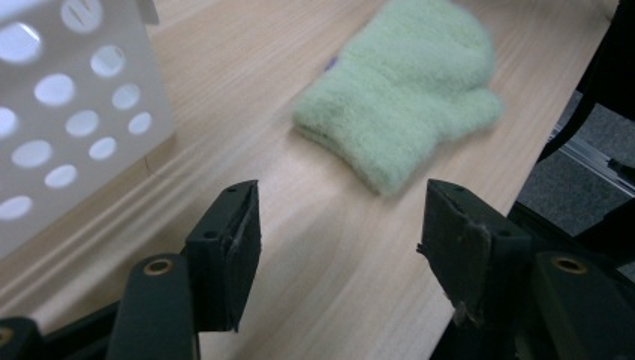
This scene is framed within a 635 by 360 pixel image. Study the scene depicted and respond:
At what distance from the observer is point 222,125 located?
148mm

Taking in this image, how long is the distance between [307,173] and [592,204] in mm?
1156

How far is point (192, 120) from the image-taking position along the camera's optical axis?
14.6 cm

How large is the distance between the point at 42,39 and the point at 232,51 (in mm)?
105

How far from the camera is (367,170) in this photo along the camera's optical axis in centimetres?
14.2

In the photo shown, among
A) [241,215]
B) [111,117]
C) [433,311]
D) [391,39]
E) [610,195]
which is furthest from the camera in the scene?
[610,195]

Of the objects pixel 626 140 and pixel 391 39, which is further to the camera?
pixel 626 140

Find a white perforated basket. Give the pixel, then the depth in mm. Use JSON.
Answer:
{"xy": [68, 111], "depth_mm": 89}

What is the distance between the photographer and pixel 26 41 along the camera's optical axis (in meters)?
0.070

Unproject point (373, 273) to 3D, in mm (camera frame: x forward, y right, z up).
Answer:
(129, 22, -37)

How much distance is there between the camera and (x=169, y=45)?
0.537 feet

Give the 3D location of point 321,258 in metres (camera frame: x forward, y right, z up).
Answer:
(0.128, 0.001, -0.031)

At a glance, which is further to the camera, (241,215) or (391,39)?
(391,39)

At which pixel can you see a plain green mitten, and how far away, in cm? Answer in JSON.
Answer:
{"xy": [397, 111], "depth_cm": 14.9}

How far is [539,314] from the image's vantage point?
0.062m

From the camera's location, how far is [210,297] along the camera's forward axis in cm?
6.8

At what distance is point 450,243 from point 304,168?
0.251 feet

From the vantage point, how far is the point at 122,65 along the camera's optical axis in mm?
93
